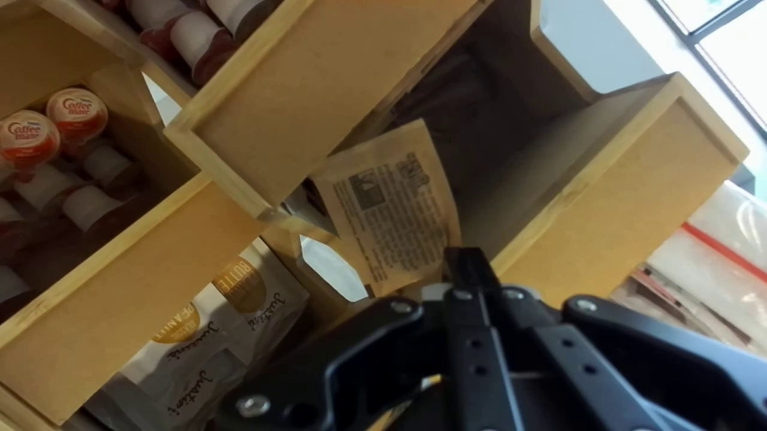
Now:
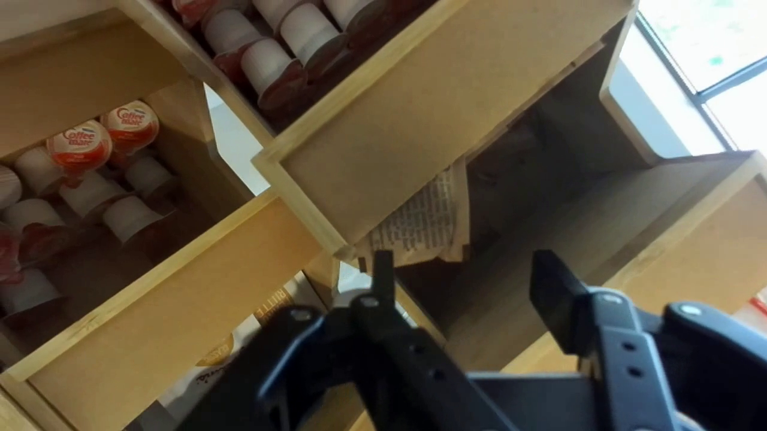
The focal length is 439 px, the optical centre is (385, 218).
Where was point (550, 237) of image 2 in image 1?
[499, 186]
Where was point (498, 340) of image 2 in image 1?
hidden
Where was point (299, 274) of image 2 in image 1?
[262, 247]
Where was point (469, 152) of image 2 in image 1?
[386, 104]
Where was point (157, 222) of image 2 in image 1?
[118, 209]
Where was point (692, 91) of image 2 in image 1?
[684, 31]
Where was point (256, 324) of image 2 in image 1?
[222, 298]
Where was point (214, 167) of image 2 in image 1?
[166, 150]
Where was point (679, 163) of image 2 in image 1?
[614, 96]
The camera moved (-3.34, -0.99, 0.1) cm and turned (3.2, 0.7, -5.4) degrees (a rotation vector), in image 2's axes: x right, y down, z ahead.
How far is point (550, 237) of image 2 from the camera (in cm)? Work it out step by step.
Same point in image 1: (499, 186)
Lens distortion: small
With the camera's turn undone = (499, 186) rotated by (-3.2, -0.7, 5.4) degrees = (494, 221)
Shift in x = 494 - 550 = -56 px
Pixels from centre = 494 - 385 = 109 px
Depth = (focal length * move right - pixels from centre * move ahead) / shift = (439 * (-3.34) - 109 * 0.1) / (-56) = (-1466.26 - 10.9) / (-56) = -1477.16 / (-56) = 26.4 cm
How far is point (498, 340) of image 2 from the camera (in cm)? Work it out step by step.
Same point in image 1: hidden, so can't triangulate
Depth by eye ≈ 20.6 cm
